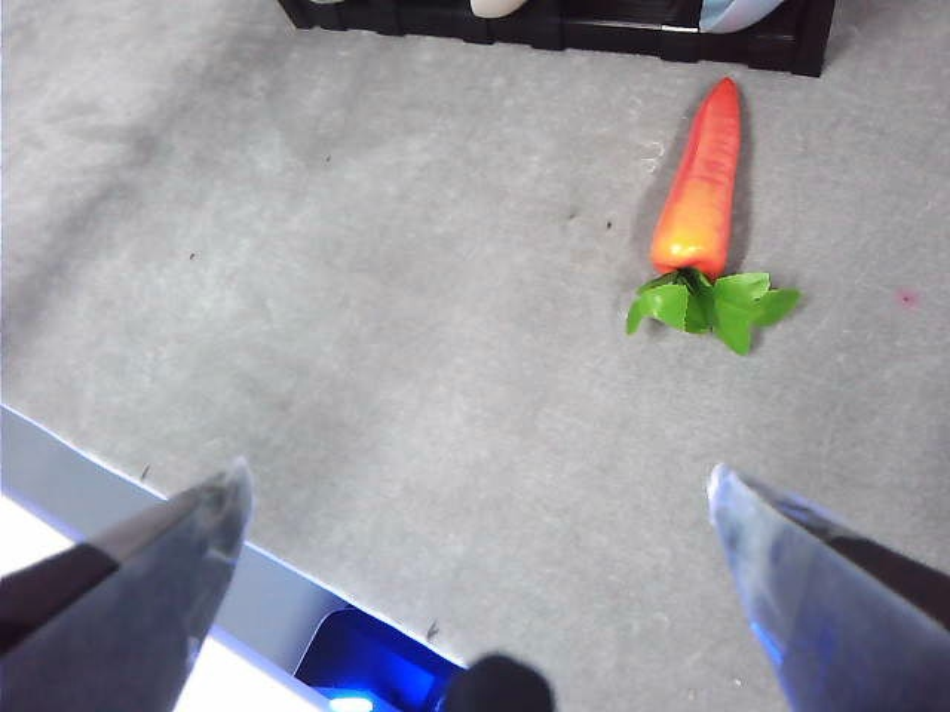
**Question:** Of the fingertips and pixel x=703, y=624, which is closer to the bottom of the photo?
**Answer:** pixel x=703, y=624

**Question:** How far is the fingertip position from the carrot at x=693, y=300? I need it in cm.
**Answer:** 23.1 cm

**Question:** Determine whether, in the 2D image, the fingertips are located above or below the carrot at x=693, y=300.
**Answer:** below

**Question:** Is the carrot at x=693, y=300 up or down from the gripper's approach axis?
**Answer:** down

